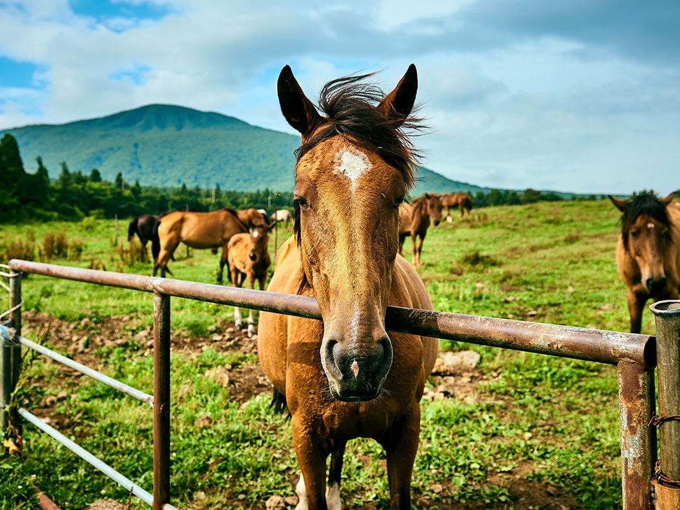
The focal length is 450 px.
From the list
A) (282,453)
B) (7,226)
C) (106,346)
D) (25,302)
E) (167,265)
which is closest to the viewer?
(282,453)

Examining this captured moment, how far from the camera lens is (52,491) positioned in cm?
319

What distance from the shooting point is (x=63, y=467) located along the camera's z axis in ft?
11.5

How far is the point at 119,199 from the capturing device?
5740 centimetres

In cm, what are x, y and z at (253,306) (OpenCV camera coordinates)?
(-36, 21, 189)

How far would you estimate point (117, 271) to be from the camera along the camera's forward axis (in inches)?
548

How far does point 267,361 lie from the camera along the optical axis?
3037mm

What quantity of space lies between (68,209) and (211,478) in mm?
47057

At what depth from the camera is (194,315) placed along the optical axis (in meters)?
8.24

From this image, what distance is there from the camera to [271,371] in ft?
9.72

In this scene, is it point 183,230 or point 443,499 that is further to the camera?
point 183,230

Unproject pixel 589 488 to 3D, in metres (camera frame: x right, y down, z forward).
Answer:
(1.89, 1.76, 3.32)

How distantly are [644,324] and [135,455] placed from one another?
8.00 meters

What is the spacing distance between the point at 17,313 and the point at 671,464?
13.1 feet

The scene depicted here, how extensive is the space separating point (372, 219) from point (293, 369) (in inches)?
37.2

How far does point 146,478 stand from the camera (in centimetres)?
349

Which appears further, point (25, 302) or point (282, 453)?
point (25, 302)

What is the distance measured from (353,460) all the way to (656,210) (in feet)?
15.8

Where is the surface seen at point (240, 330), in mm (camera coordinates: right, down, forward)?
(-1650, 1247, 7527)

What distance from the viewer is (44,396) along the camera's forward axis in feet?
16.4

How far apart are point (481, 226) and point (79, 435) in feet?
67.3

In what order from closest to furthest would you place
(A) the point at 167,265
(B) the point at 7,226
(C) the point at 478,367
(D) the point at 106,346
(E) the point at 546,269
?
(C) the point at 478,367 → (D) the point at 106,346 → (E) the point at 546,269 → (A) the point at 167,265 → (B) the point at 7,226
